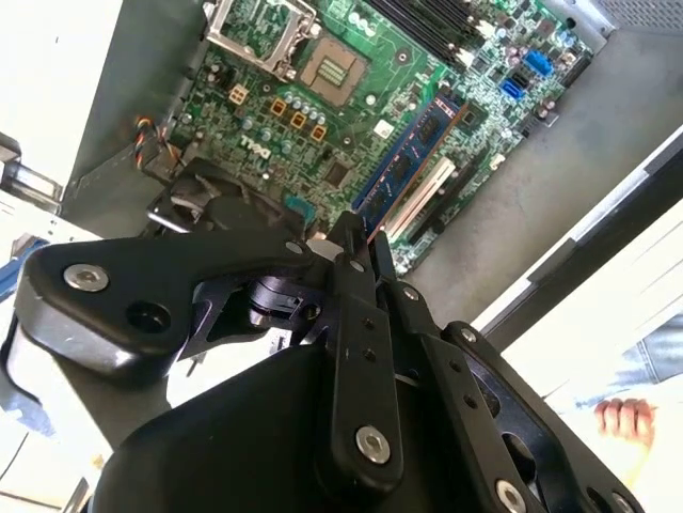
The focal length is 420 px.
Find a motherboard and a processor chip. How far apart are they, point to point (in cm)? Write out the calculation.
Motherboard: at (378, 109), depth ≈ 33.4 cm
Processor chip: at (333, 72), depth ≈ 31.9 cm
Difference across the image ≈ 4.2 cm
Depth difference = 33.4 - 31.9 = 1.5 cm
Distance = √(difference across the image² + depth difference²) = √(4.2² + 1.5²) = 4.5 cm
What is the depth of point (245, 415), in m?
0.07
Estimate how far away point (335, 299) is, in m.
0.10
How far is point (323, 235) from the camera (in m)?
0.37
